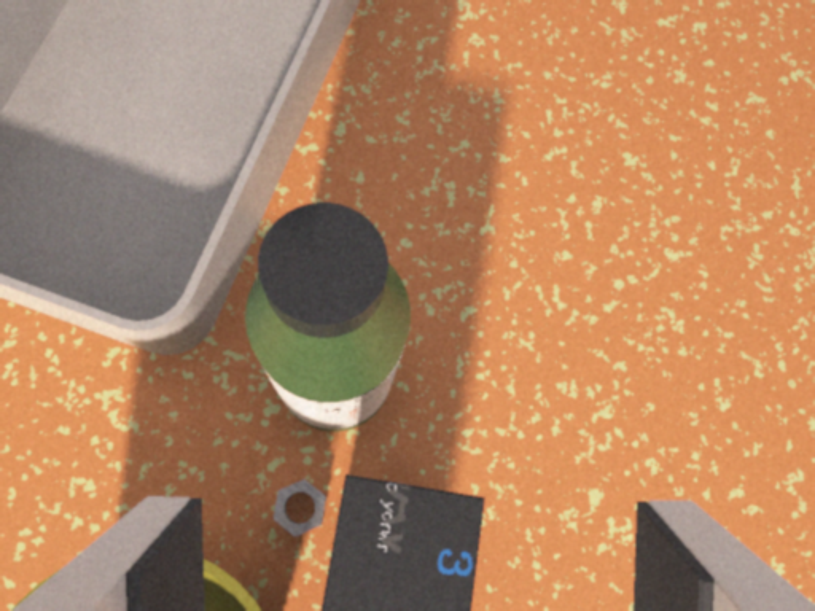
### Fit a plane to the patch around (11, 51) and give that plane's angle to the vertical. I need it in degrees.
0

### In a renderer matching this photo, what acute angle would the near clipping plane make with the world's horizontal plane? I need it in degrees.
16

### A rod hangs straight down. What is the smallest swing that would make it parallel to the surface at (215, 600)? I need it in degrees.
90

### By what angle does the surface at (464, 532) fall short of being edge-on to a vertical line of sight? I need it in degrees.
90

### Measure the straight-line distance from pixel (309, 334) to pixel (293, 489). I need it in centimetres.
13.4

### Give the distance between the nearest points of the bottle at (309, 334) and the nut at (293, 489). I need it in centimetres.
2.1

